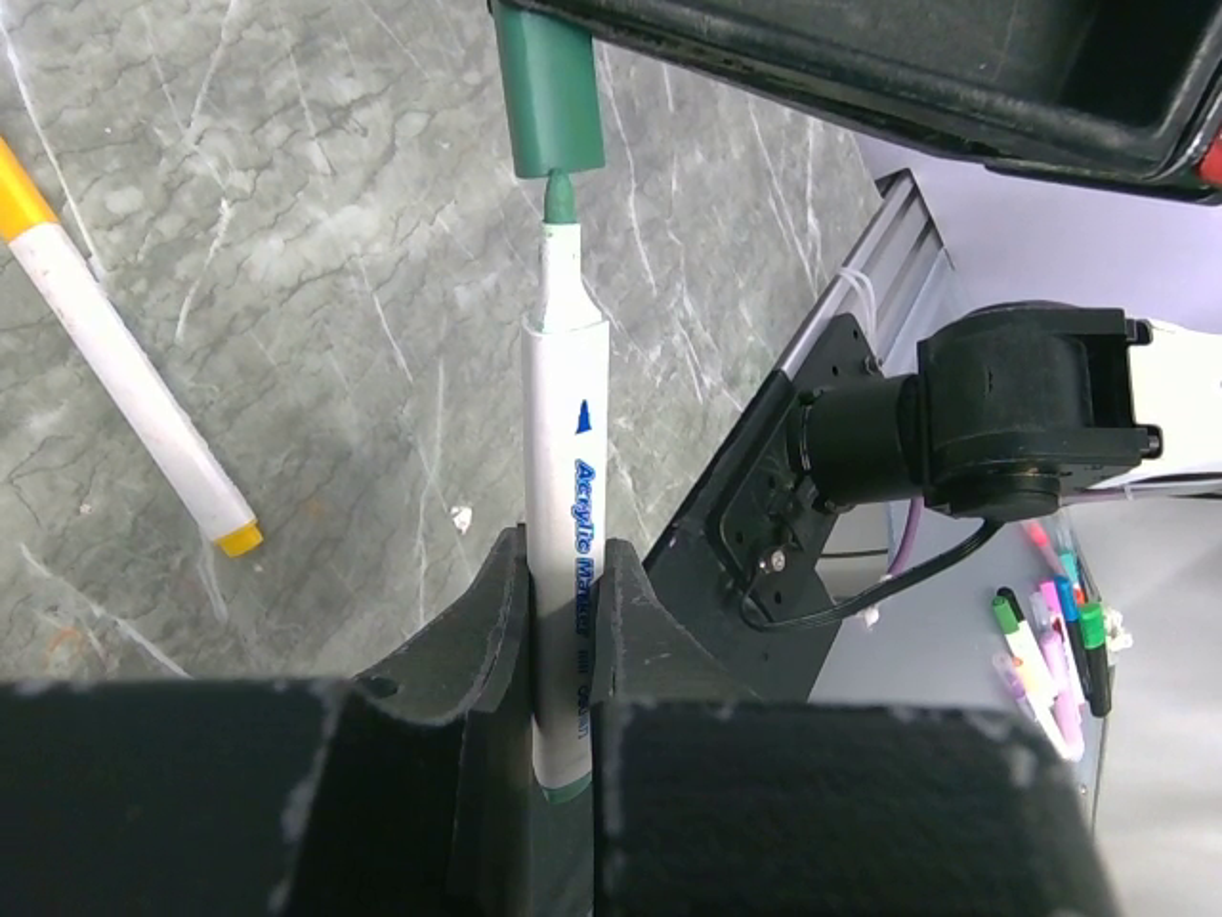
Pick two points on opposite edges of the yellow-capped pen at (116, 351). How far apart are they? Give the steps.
True size ≈ 1.2 cm
Opposite edges: (91, 368), (134, 339)
Apparent size = √((134 - 91)² + (368 - 339)²) = 52 px
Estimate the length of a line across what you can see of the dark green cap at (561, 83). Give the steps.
True size ≈ 1.2 cm
Opposite edges: (504, 92), (595, 78)
Apparent size = √((595 - 504)² + (92 - 78)²) = 92 px
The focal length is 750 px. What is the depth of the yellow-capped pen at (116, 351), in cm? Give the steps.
Distance from the camera = focal length × true size / apparent size = 750 × 1.2 / 52 = 17.3 cm
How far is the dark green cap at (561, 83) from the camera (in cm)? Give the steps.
Distance from the camera = focal length × true size / apparent size = 750 × 1.2 / 92 = 9.8 cm
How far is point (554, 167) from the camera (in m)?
0.095
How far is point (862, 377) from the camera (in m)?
0.453
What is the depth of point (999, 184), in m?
0.550
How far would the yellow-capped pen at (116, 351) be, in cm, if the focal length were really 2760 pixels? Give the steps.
Distance from the camera = focal length × true size / apparent size = 2760 × 1.2 / 52 = 63.7 cm
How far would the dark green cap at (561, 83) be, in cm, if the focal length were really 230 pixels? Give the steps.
Distance from the camera = focal length × true size / apparent size = 230 × 1.2 / 92 = 3.0 cm
